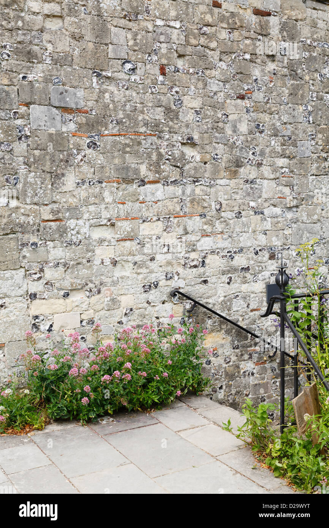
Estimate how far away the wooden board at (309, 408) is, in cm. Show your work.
Edges: (305, 386), (314, 444)
Real span ≈ 36.2 cm
Span in the image = sqrt((314 - 305)^2 + (444 - 386)^2) = 59 px
Focal length ≈ 480 px
Distance from the camera = focal length * real span / span in the image = 480 * 36.2 / 59 = 294.5 cm
